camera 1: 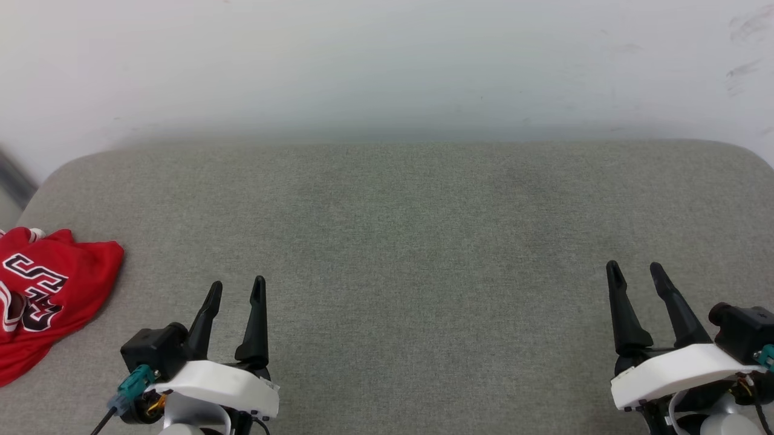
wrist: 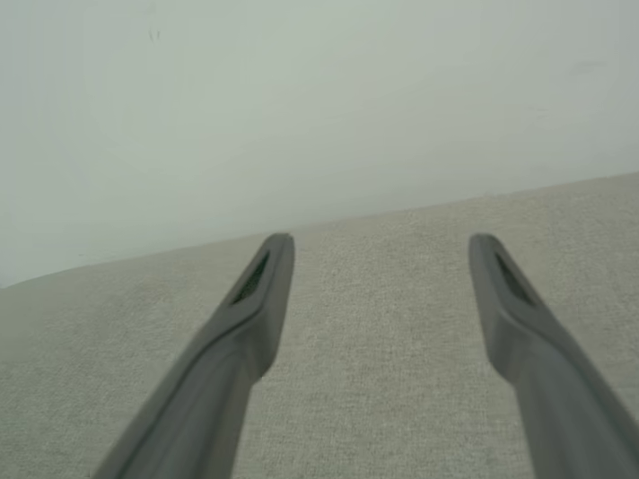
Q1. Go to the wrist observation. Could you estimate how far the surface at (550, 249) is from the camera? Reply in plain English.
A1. Somewhere near 0.327 m.

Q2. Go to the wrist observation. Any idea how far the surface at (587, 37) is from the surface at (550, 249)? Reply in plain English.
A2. Just about 0.331 m.

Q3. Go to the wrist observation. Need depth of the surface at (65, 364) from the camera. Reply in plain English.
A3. Roughly 0.424 m.

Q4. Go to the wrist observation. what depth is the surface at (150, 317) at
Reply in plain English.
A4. Estimated at 0.445 m.

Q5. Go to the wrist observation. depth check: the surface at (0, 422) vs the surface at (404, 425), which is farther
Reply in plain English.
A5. Probably the surface at (0, 422).

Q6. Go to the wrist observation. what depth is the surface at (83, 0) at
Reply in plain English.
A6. The depth is 0.618 m.

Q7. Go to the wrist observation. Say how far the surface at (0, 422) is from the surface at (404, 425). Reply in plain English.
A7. They're about 0.340 m apart.

